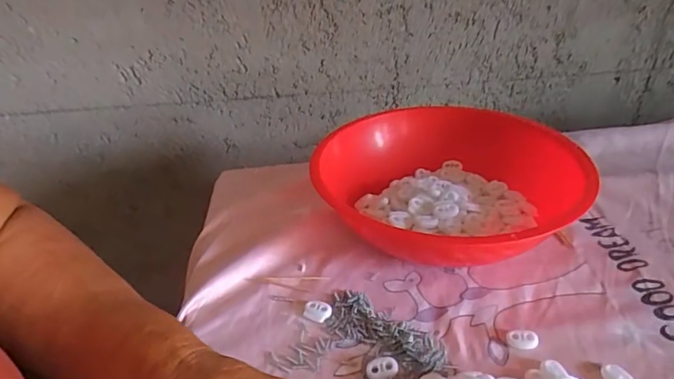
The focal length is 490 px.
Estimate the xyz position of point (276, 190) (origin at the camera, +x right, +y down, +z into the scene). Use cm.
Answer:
(-6.9, 0.1, 55.9)

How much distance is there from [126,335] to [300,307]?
176 mm

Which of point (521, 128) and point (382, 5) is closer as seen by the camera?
point (521, 128)

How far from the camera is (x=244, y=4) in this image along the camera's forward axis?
68.6cm

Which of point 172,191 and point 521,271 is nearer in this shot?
point 521,271

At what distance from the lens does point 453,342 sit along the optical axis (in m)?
0.367

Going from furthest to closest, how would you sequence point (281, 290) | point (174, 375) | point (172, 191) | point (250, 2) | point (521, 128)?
point (172, 191), point (250, 2), point (521, 128), point (281, 290), point (174, 375)

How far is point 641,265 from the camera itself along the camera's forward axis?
427 millimetres

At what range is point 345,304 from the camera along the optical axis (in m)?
0.399

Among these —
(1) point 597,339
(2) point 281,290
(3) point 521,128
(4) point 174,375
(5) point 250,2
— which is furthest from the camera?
(5) point 250,2

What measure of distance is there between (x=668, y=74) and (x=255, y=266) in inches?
30.46

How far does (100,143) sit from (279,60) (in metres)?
0.320

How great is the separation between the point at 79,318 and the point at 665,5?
87.7cm

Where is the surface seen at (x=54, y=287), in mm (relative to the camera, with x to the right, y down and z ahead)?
(-160, 55, 276)

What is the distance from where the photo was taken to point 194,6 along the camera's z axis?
68.4 cm

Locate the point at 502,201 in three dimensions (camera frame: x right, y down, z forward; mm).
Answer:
(157, 11, 462)

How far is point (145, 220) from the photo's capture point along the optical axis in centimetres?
83.9

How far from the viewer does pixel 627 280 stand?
41.3 cm

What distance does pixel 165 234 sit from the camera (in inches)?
33.52

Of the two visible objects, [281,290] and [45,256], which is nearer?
[45,256]

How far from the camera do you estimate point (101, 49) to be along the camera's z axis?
700mm

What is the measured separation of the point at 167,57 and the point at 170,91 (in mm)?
53

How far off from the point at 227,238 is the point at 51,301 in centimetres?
22.2
